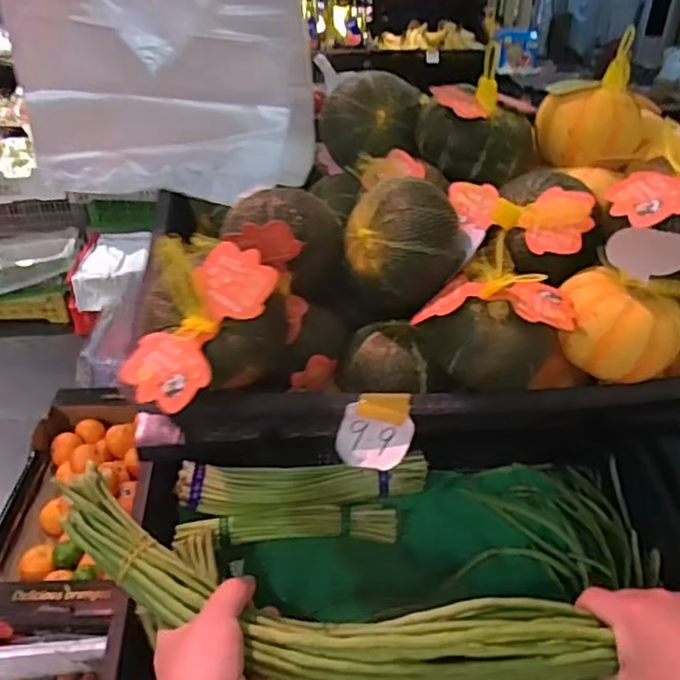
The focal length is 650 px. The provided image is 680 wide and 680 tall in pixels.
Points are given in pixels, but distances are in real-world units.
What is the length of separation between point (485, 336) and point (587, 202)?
14.7 centimetres

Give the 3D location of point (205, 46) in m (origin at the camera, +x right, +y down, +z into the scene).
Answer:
(-0.135, -0.295, 0.650)

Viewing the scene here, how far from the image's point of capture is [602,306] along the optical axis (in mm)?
502

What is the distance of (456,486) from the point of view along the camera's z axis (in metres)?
0.83

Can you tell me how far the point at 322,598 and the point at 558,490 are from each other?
32.5cm

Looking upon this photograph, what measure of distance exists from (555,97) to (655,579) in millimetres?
523

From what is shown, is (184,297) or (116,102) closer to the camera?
(184,297)

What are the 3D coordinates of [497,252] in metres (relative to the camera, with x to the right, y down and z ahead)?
(0.131, -0.073, 0.539)

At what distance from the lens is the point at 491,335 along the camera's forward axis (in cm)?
49.8

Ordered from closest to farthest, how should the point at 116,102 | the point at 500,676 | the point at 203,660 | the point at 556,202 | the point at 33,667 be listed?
the point at 203,660, the point at 500,676, the point at 556,202, the point at 116,102, the point at 33,667

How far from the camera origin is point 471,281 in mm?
520

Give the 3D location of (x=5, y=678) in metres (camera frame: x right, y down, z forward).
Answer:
(-0.528, 0.535, 1.021)

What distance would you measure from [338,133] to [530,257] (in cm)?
27.4

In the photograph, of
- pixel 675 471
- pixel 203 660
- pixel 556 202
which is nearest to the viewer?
pixel 203 660

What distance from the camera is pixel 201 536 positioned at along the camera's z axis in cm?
72.1

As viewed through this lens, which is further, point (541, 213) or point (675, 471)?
point (675, 471)

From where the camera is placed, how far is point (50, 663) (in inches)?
40.63

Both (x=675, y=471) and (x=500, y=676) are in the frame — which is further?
(x=675, y=471)

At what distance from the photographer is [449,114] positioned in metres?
0.65

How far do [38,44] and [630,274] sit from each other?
627 mm

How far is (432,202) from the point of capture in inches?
20.63

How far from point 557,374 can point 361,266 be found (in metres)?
0.19

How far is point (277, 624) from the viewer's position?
0.47 m
